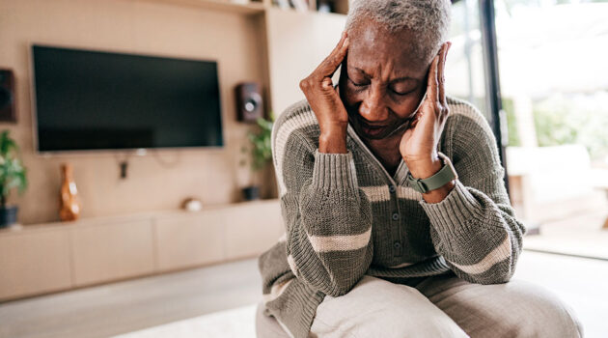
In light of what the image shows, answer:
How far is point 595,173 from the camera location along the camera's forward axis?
2.94 metres

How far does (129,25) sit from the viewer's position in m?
3.24

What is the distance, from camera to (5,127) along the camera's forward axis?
9.31ft

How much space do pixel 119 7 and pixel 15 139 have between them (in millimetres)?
1212

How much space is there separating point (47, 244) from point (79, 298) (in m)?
0.40

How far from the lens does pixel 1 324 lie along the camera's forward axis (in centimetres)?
211

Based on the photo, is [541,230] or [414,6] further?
[541,230]

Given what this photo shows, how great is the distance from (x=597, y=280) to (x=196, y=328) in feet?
6.45

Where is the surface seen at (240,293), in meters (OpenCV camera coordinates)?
(-0.35, 0.69, 2.36)

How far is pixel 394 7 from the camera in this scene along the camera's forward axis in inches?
29.7

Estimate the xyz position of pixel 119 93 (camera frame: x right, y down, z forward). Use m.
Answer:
(-1.35, -0.55, 3.09)

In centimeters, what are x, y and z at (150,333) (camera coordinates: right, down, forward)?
(-64, 69, 177)

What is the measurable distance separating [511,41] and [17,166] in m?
3.59

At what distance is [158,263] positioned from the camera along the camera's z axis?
2.95m

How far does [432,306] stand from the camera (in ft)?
2.39

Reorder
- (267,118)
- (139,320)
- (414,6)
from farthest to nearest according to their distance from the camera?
(267,118)
(139,320)
(414,6)

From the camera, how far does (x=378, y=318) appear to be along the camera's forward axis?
0.71 metres

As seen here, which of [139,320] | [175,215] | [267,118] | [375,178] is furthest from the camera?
[267,118]

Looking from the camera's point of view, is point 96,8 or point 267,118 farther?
point 267,118

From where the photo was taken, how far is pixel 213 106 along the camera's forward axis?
345 cm

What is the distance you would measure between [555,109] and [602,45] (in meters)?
0.53

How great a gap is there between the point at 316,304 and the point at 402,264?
8.9 inches

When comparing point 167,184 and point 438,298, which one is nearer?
point 438,298
